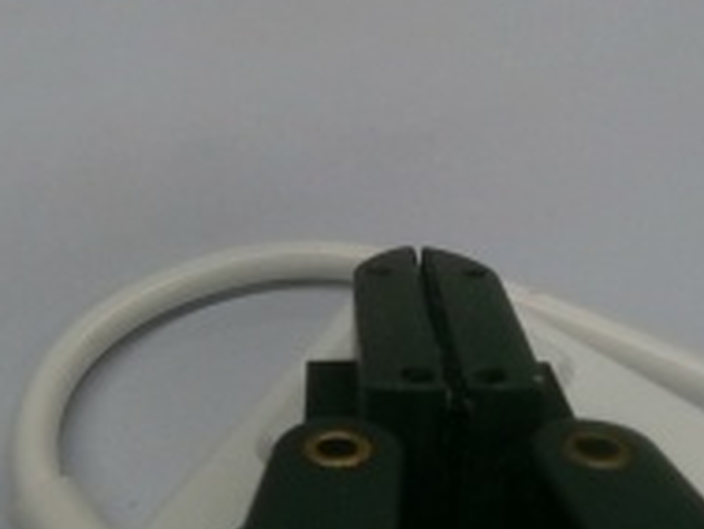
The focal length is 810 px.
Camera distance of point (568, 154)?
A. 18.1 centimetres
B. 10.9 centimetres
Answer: A.
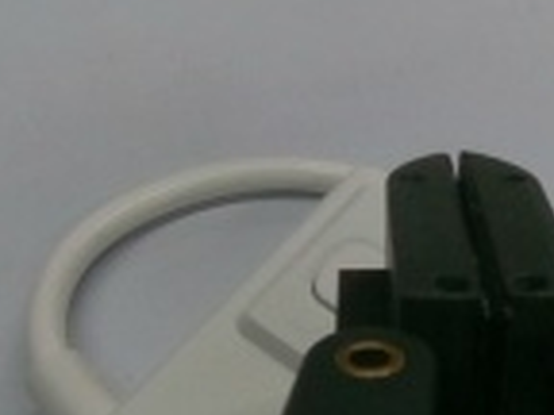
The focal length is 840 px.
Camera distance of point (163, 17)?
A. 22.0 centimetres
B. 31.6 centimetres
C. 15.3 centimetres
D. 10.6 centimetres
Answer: A.
